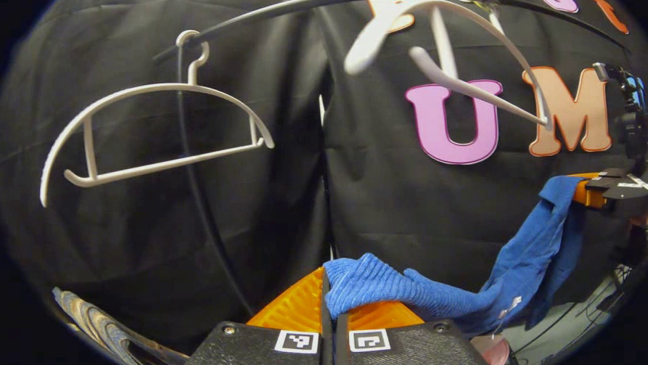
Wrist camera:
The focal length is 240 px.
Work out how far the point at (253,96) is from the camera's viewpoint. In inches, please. Roughly 26.5 inches from the viewpoint.
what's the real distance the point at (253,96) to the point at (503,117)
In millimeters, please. About 798 millimeters, straight-line.
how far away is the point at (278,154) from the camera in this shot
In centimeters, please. I'd say 76.6 centimeters.
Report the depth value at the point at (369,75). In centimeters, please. It's roughly 80.1 centimeters from the lens.
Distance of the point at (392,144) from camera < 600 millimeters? No.
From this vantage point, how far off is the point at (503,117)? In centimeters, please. Somewhere near 52.9 centimeters.
